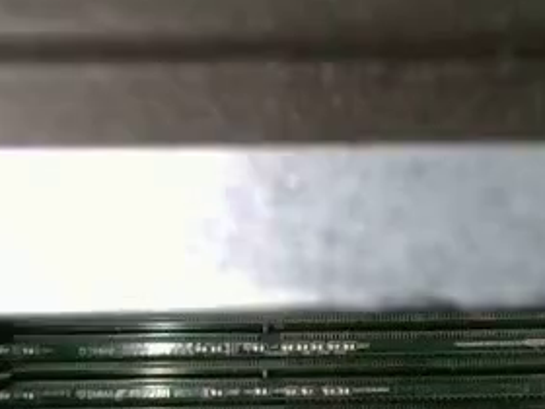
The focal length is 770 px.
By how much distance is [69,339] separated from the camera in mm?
184

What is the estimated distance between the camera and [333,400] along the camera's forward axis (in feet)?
0.576

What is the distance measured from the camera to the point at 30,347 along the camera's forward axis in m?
0.185

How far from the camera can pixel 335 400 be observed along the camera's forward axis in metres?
0.176

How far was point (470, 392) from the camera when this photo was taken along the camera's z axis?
171 millimetres

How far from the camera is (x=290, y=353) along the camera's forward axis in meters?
0.177

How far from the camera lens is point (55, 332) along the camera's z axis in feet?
0.607

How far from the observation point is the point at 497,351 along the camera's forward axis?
0.170 metres
